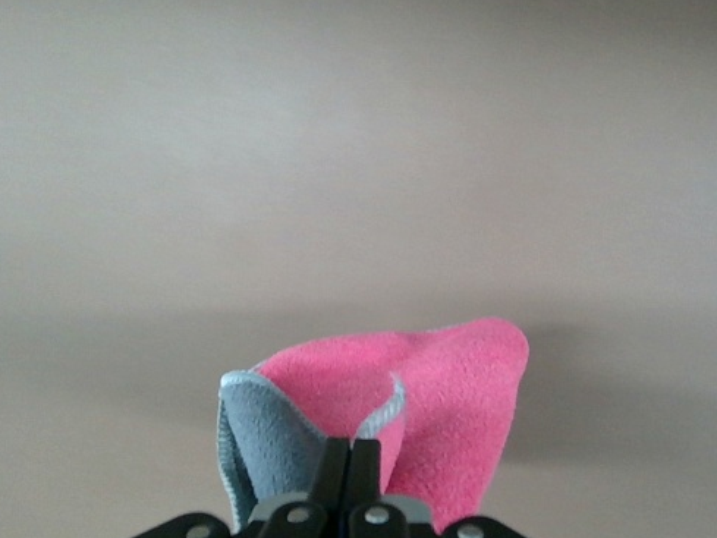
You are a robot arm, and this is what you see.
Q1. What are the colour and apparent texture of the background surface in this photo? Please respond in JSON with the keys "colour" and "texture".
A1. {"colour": "greyish beige", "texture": "smooth and plain"}

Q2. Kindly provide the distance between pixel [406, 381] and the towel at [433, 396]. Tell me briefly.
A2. The actual distance between pixel [406, 381] and the towel at [433, 396] is close to 1.2 centimetres.

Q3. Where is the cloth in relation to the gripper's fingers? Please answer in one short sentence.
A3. The pink and blue-grey cloth is at the tips of the gripper's black fingers.

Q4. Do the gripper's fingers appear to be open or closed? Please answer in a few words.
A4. Closed, or nearly so.

